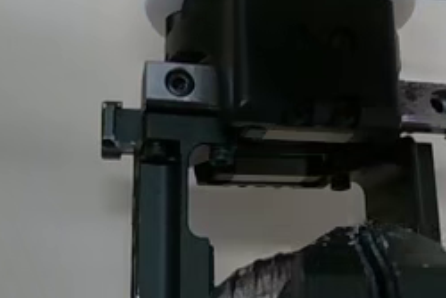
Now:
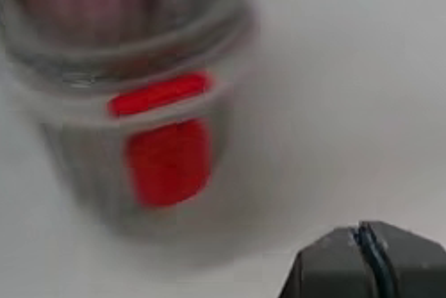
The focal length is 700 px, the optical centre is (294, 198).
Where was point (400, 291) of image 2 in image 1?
on the gripper
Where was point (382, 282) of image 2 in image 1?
on the gripper
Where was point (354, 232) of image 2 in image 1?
on the gripper
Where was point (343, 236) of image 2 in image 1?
on the gripper
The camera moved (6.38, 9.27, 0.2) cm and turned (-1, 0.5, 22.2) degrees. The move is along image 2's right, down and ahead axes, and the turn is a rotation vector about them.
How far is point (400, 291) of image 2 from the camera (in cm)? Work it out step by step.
Match in image 1: it moves with the camera, so can't triangulate
Depth: about 7.1 cm
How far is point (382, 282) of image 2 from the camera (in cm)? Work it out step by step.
Match in image 1: it moves with the camera, so can't triangulate
Depth: about 7.3 cm
